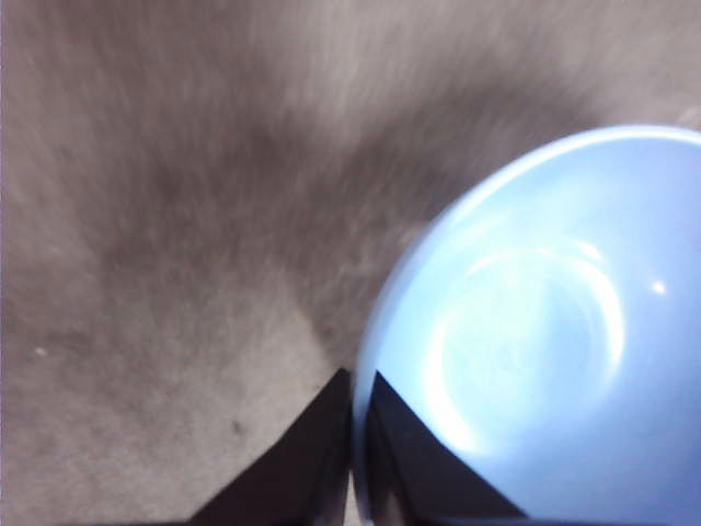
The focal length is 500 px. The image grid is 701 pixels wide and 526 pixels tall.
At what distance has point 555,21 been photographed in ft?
0.60

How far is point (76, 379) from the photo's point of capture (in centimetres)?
15.2

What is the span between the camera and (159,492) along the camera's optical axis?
0.16 meters

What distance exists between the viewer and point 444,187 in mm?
175

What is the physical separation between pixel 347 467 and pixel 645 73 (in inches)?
7.20

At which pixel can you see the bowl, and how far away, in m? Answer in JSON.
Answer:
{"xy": [548, 329], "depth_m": 0.163}

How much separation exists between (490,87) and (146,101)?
0.378 feet

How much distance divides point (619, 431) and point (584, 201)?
0.08m

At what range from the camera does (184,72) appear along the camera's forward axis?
0.510 feet

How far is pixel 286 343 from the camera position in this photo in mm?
166

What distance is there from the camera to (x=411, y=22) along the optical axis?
0.17 meters

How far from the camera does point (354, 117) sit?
0.550 feet

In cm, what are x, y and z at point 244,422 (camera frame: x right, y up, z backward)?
(-3.7, -5.2, -16.4)

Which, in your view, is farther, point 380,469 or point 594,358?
point 594,358

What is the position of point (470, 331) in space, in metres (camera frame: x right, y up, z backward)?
(0.036, -0.022, -0.159)

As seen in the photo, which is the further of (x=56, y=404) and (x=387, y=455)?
(x=56, y=404)

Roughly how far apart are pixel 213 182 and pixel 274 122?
0.03 m
